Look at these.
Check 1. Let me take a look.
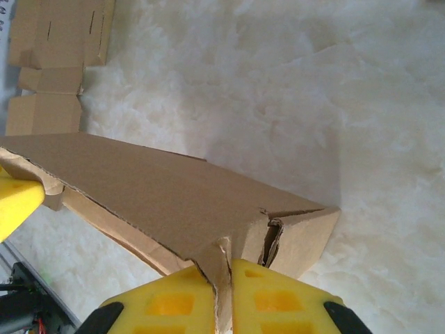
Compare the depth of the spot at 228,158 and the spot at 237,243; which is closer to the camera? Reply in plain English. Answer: Between the spot at 228,158 and the spot at 237,243, the one more in the foreground is the spot at 237,243.
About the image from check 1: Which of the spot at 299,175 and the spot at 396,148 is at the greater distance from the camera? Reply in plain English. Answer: Of the spot at 299,175 and the spot at 396,148, the one sitting further away is the spot at 299,175.
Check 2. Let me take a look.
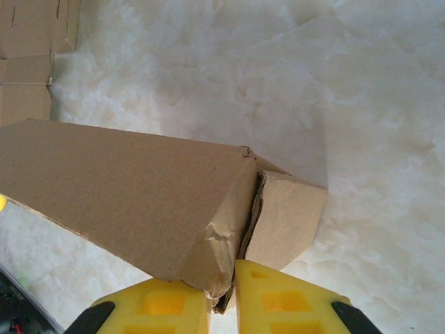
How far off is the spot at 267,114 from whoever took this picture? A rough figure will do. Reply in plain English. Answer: Relative to the camera, the spot at 267,114 sits at a depth of 25 cm.
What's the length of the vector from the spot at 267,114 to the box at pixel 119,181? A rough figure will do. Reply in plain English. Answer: A straight line from the spot at 267,114 to the box at pixel 119,181 would be 18 cm long.
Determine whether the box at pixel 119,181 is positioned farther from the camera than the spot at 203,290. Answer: yes
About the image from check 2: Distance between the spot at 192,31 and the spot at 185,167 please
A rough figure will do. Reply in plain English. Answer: Taking depth into account, the spot at 192,31 and the spot at 185,167 are 25 cm apart.
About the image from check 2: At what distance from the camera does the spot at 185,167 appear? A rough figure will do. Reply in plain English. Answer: From the lens, the spot at 185,167 is about 9 cm away.
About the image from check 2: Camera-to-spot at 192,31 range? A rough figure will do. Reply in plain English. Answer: The distance from the camera to the spot at 192,31 is 29 cm.
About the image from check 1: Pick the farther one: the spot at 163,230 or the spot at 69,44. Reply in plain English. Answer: Between the spot at 163,230 and the spot at 69,44, the greater distance from the camera belongs to the spot at 69,44.
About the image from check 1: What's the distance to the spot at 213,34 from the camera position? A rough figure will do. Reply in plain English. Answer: From the lens, the spot at 213,34 is about 32 cm away.
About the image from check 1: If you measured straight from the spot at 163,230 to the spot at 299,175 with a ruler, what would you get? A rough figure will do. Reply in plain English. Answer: The vector from the spot at 163,230 to the spot at 299,175 has a length of 20 cm.
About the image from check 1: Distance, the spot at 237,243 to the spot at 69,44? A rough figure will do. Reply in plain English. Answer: The segment joining the spot at 237,243 and the spot at 69,44 has a length of 55 cm.
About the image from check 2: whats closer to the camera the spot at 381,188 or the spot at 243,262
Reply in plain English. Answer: Out of the spot at 381,188 and the spot at 243,262, closest to the camera is the spot at 243,262.
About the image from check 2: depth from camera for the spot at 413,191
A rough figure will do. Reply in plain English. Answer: The camera sees the spot at 413,191 at a depth of 19 cm.
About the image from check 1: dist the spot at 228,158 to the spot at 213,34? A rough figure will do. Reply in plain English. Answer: A string stretched from the spot at 228,158 to the spot at 213,34 would measure 15 cm.
